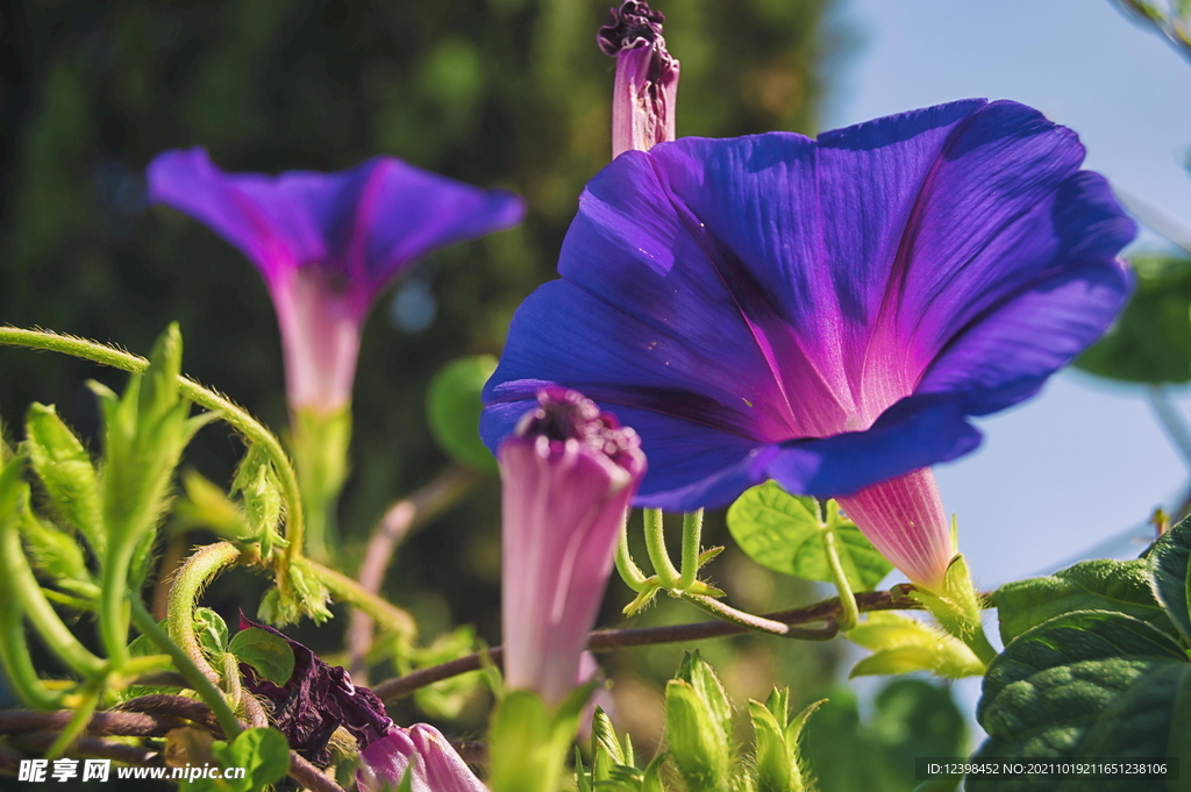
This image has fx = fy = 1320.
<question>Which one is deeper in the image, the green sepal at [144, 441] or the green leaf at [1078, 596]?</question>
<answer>the green leaf</answer>
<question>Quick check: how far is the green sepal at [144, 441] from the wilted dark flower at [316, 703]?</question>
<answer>0.046 meters</answer>
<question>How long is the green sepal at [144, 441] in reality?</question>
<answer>0.020 meters</answer>
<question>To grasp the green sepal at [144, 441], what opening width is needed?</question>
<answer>0.007 meters</answer>
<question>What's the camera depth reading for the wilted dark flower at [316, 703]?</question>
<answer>0.152 meters</answer>
